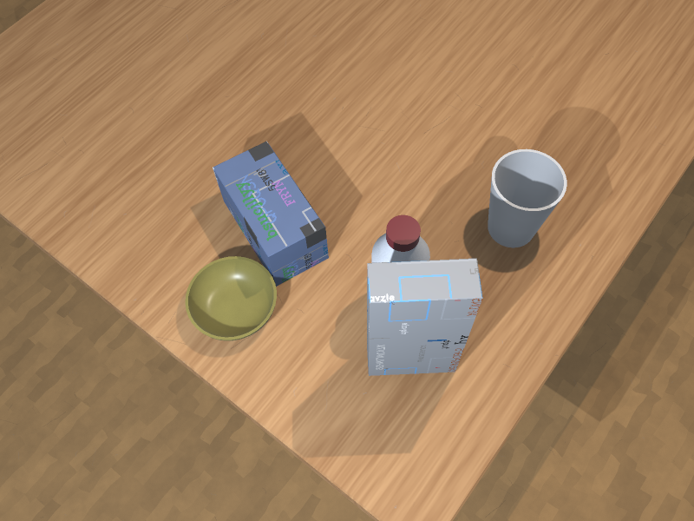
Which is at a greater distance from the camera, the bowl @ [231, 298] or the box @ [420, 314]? The bowl
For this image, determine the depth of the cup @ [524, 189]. Around 75.1 centimeters
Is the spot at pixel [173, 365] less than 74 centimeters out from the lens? No
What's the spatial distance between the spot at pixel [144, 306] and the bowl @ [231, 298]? Around 9.5 centimeters
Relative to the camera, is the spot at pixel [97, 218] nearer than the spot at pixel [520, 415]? No
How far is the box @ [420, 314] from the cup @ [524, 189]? Around 26.4 centimeters
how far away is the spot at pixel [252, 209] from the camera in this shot Around 71.0 centimeters
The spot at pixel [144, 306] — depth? Around 73.9 centimeters
